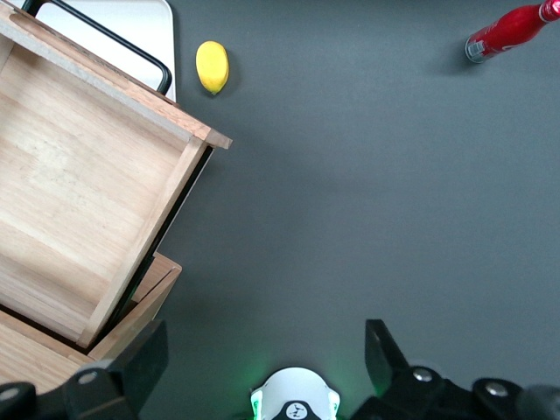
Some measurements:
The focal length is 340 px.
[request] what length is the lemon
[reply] around 3.4 in
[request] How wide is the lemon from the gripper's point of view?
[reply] around 2.1 in
